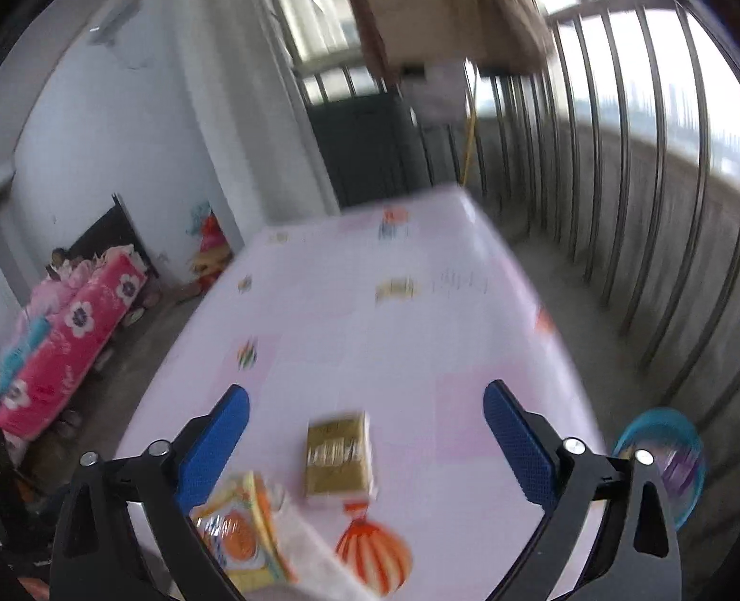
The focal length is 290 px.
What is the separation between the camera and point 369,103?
0.835m

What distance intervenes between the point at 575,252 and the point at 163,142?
2.420 meters

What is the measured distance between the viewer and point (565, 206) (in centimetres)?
104.0

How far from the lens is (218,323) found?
17.80 inches

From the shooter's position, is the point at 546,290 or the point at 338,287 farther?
the point at 546,290

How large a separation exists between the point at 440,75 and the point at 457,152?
494mm

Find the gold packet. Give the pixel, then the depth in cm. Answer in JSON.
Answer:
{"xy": [339, 456], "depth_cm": 20.0}

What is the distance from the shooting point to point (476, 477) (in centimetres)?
18.1

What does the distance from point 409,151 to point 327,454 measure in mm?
998

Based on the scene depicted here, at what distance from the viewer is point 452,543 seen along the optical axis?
5.70 inches

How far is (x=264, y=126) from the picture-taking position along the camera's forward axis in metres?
0.786

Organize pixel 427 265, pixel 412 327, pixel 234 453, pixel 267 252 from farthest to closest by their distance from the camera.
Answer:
pixel 267 252 > pixel 427 265 > pixel 412 327 > pixel 234 453

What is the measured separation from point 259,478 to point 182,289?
223.4 centimetres

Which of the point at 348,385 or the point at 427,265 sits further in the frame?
the point at 427,265

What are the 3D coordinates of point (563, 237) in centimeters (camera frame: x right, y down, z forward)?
(90.3, -29.5, 112.9)

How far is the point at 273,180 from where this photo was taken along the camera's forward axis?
89.0 centimetres

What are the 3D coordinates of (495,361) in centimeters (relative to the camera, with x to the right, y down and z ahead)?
(12.3, 5.9, 26.2)

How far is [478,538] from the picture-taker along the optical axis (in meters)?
0.142
